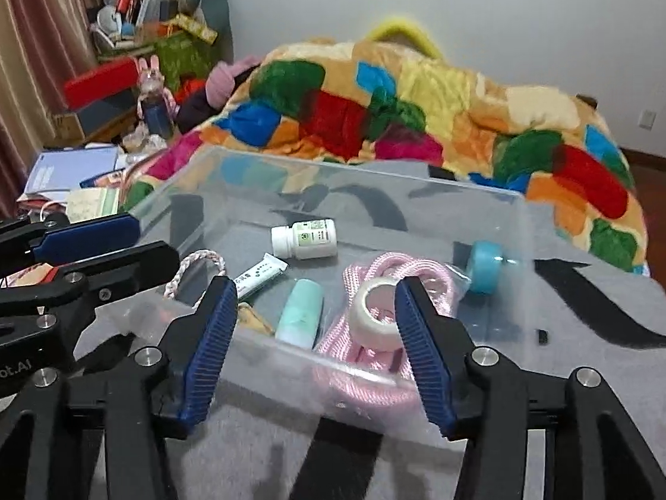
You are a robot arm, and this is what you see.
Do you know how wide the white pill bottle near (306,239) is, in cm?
The width of the white pill bottle near (306,239) is 3.0 centimetres.
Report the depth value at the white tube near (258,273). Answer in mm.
In this image, the depth of the white tube near (258,273) is roughly 265 millimetres.
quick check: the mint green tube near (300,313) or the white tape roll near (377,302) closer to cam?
Of the white tape roll near (377,302) and the mint green tube near (300,313), the one nearer the lens is the white tape roll.
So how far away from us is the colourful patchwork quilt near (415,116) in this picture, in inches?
The colourful patchwork quilt near (415,116) has a depth from the camera of 29.9 inches.
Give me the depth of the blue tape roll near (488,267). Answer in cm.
The range from the camera to the blue tape roll near (488,267) is 22.6 centimetres.
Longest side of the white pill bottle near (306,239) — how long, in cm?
Based on the photo, the length of the white pill bottle near (306,239) is estimated at 5.0 centimetres.
